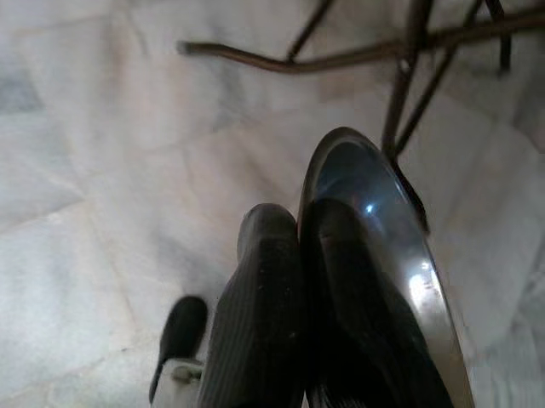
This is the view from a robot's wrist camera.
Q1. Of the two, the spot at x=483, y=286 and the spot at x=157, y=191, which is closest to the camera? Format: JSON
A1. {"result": "spot at x=157, y=191"}

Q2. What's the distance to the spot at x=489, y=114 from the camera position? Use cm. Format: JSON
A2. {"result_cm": 85.0}

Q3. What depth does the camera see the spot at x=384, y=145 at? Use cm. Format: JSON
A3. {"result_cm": 55.6}

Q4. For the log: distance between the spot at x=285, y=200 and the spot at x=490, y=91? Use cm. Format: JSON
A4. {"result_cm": 61.0}

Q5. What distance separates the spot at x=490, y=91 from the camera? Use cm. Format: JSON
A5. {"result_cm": 85.6}

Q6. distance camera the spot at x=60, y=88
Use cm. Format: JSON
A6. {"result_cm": 61.7}

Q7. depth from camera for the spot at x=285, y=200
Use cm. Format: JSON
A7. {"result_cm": 69.1}

